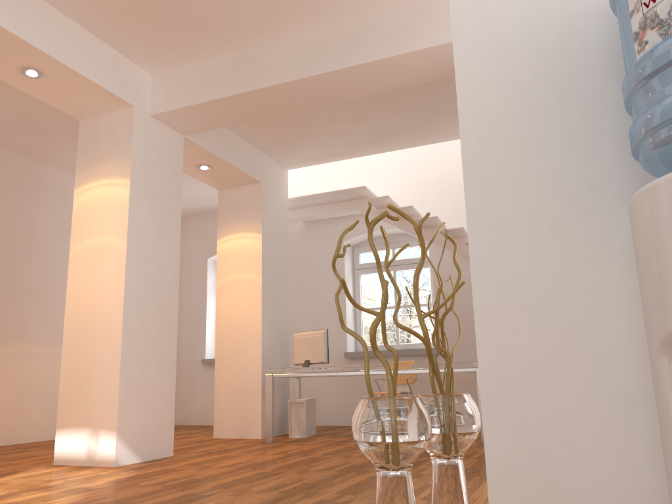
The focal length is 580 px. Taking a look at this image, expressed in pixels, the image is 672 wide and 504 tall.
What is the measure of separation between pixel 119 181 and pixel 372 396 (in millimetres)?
4115

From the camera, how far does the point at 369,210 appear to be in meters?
1.62

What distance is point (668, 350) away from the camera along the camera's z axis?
3.09 ft

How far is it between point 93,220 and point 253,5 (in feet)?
7.39

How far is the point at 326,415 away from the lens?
823cm

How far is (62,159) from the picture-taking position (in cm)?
727

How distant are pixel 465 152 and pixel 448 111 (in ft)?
16.4

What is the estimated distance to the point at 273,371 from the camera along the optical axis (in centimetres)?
611

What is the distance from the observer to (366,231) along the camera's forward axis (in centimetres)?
854

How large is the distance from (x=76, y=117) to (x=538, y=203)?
493 cm

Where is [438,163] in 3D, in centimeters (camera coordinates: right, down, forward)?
(146, -126, 831)

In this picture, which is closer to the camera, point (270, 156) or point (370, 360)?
point (270, 156)

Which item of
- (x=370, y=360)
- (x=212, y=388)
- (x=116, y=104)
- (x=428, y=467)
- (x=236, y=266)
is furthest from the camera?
(x=212, y=388)

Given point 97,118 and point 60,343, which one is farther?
point 60,343

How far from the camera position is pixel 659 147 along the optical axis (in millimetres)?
1005

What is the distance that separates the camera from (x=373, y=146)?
23.4 feet

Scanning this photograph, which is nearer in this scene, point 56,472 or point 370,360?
point 56,472

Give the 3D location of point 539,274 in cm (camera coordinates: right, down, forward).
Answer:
(47, 5, 136)

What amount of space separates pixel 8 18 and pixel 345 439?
478cm

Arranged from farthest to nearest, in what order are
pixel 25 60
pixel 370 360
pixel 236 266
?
1. pixel 370 360
2. pixel 236 266
3. pixel 25 60

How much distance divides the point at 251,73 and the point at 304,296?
173 inches

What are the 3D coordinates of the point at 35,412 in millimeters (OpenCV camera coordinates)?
(-3547, 1896, 6875)

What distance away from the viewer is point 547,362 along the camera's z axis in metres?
1.31
